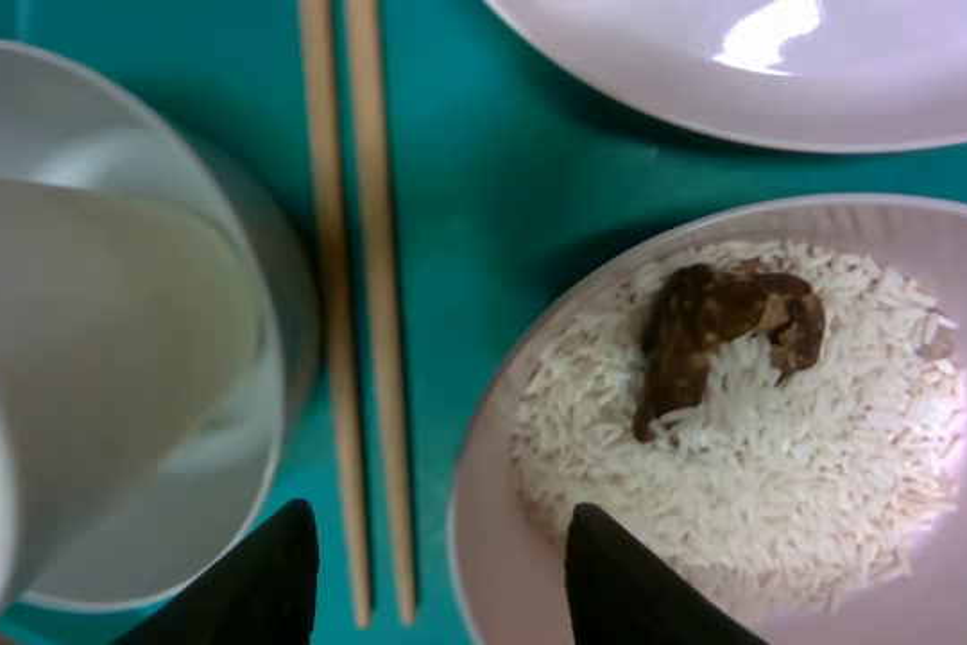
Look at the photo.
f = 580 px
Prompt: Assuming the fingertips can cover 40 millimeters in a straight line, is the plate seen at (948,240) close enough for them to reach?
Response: no

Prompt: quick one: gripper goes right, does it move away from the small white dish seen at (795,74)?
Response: no

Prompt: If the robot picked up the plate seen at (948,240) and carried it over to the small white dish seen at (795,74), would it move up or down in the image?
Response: up

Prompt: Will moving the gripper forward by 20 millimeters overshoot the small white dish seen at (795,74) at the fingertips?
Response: no

